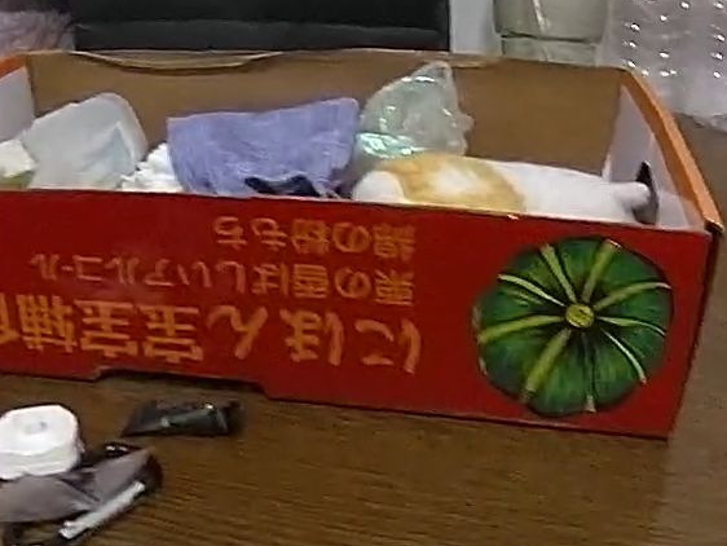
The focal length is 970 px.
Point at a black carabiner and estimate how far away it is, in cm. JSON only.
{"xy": [62, 529], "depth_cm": 25.6}
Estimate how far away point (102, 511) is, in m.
0.263
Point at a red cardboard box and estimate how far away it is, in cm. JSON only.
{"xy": [238, 307], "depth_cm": 29.8}
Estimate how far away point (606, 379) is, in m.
0.277
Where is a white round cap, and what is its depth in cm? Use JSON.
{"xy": [34, 443], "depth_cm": 28.6}
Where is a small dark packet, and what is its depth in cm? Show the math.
Pixel: (183, 419)
Opposite edges: (128, 419), (241, 416)
Size in pixels = √((241 - 128)² + (419 - 416)²) = 113 px
Real size ≈ 3.6 cm
Distance from the camera = focal length × real size / size in pixels = 970 × 3.6 / 113 = 30.9 cm
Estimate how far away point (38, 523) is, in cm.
26.2
